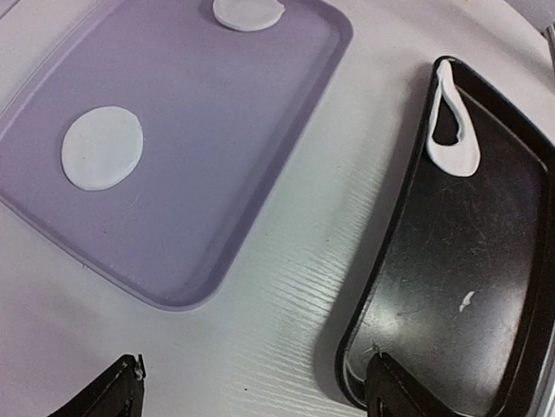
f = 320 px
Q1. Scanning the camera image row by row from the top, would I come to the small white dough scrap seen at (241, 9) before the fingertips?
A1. yes

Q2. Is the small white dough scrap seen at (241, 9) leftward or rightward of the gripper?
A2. left

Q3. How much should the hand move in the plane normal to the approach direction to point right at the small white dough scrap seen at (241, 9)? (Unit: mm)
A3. left: 13 millimeters, up: 144 millimeters

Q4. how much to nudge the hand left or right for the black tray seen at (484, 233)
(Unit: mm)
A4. right: 217 millimeters

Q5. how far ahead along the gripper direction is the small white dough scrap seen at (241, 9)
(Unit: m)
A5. 0.256 meters

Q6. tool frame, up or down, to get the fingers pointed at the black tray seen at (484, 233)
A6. down

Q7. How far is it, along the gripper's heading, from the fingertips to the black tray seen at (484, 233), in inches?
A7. 6.2 inches

